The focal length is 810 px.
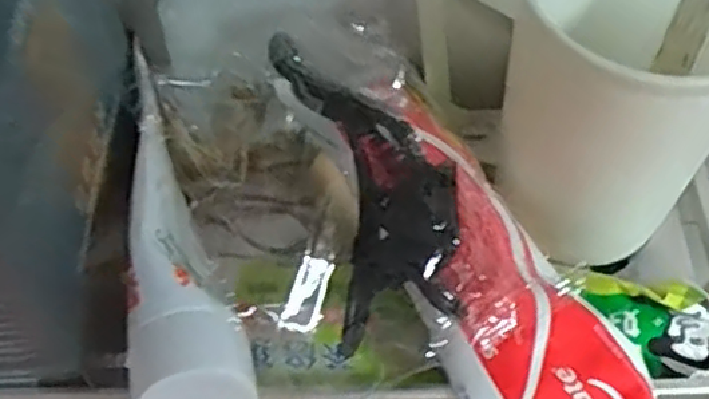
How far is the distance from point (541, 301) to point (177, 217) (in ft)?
0.391

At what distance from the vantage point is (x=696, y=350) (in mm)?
269

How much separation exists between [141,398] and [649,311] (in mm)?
168

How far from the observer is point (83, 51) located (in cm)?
26.4

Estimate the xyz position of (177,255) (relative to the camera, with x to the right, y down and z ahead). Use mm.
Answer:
(-56, 18, 257)

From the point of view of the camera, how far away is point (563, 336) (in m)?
0.240

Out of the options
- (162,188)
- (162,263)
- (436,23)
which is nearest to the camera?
(162,263)

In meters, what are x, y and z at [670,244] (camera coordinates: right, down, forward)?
(0.131, 0.018, 0.328)

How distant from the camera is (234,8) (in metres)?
0.286

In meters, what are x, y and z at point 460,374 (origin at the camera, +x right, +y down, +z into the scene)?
(0.031, 0.052, 0.235)

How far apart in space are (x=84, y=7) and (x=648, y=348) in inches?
8.53

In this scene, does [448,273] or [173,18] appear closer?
[448,273]

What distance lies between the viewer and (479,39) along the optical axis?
0.323m

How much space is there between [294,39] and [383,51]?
32mm

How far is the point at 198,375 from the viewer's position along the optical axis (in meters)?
0.213

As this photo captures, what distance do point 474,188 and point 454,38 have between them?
0.082 metres

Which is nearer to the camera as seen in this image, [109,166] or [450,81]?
[109,166]

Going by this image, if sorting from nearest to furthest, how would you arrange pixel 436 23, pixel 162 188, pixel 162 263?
pixel 162 263 < pixel 162 188 < pixel 436 23

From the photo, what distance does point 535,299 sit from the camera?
0.801 feet

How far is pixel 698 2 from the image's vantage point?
25.8cm

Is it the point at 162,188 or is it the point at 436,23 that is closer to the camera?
the point at 162,188

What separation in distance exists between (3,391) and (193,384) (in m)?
0.072

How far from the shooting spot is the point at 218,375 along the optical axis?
0.705ft
